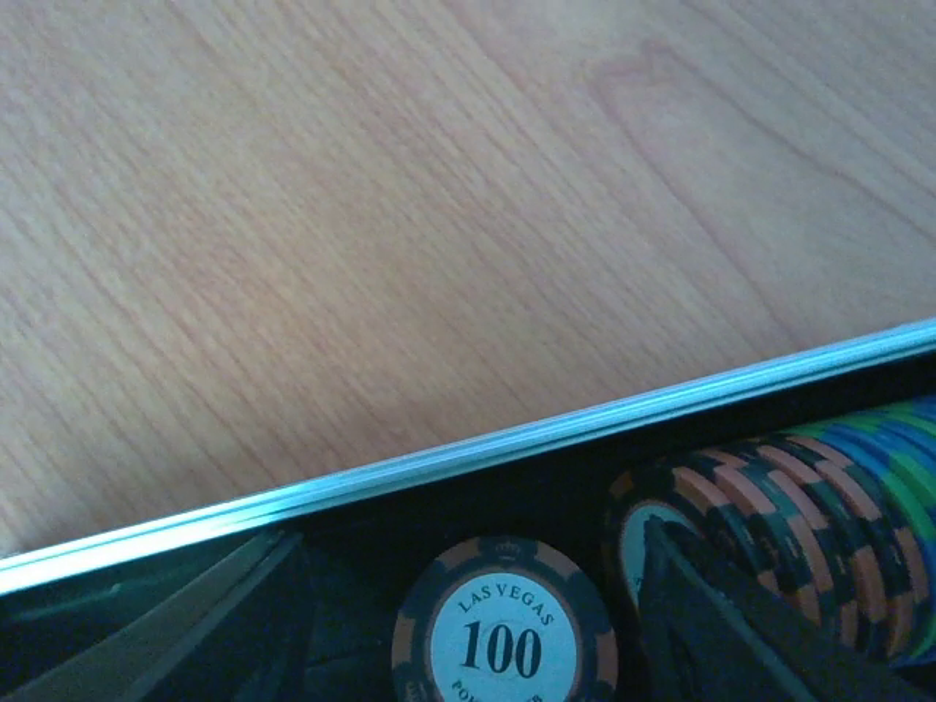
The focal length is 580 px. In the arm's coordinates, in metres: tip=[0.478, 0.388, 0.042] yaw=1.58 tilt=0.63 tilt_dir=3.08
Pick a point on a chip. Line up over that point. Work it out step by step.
Chip: at (502, 620)
Where the gripper would land: (474, 552)
Offset right in the image ≈ 0.005 m
Offset up in the image ≈ -0.011 m
Image right, in the arm's axes = (cos(yaw), sin(yaw)) = (cos(1.58), sin(1.58)) = (-0.009, 1.000)
Image up, in the arm's axes = (-sin(yaw), cos(yaw)) = (-1.000, -0.009)
Move = offset right × image right + offset up × image up = 0.005 × (-0.009, 1.000) + (-0.011) × (-1.000, -0.009) = (0.011, 0.005) m
Target = tip + move = (0.478, 0.388) + (0.011, 0.005) = (0.489, 0.393) m
Distance to move = √(0.011² + 0.005²) = 0.012 m
Lined up before the move (within 0.02 m)? 0.012 < 0.02, so yes
